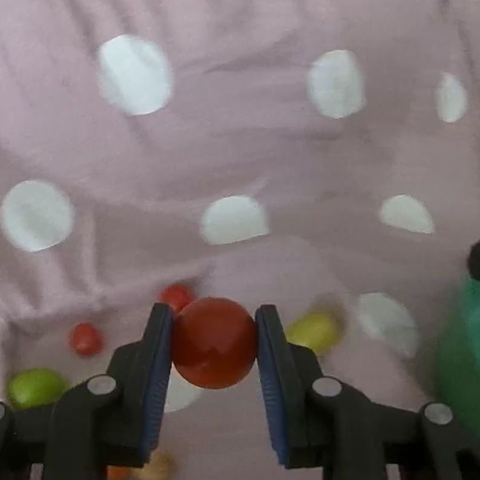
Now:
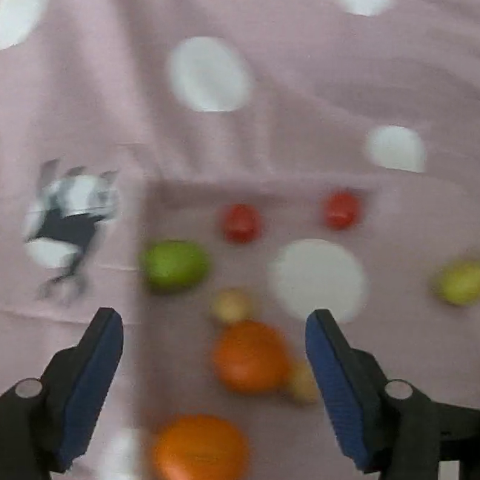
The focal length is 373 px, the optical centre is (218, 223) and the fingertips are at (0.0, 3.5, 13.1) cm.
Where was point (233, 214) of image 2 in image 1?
[75, 335]
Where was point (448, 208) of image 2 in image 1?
[288, 265]
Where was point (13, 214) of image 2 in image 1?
out of view
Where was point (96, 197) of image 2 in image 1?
out of view
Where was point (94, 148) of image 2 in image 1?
out of view
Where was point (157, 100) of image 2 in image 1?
out of view
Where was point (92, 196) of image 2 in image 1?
out of view
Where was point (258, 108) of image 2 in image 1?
[82, 232]
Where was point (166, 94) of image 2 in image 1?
[3, 245]
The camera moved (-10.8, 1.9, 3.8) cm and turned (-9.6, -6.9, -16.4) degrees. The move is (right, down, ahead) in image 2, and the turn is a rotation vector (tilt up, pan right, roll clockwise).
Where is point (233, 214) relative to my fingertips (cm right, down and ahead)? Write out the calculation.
Same point in image 1: (75, 335)
Lens distortion: too large to triangulate
Depth by eye ~ 26.5 cm
Right of the camera = (x - centre x) * depth / focal length = (233 - 218) * 26.5 / 373 = 1.1 cm
Down from the camera = (y - centre y) * depth / focal length = (214 - 223) * 26.5 / 373 = -0.6 cm
From the fingertips = (right, down, depth) - fingertips = (1.1, -0.6, 26.5) - (0.0, 3.5, 13.1) = (1.1, -4.1, 13.4) cm
Would the fingertips close on that exact spot? no
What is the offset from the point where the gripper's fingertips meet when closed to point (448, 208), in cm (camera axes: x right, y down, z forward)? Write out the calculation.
Same point in image 1: (288, 265)
Lens distortion: too large to triangulate
Depth by eye ~ 28.6 cm
Right of the camera ~ 20.6 cm
Down from the camera ~ -1.3 cm
From the fingertips = (right, down, depth) - fingertips = (20.6, -1.3, 28.6) - (0.0, 3.5, 13.1) = (20.6, -4.8, 15.5) cm
Would the fingertips close on that exact spot? no
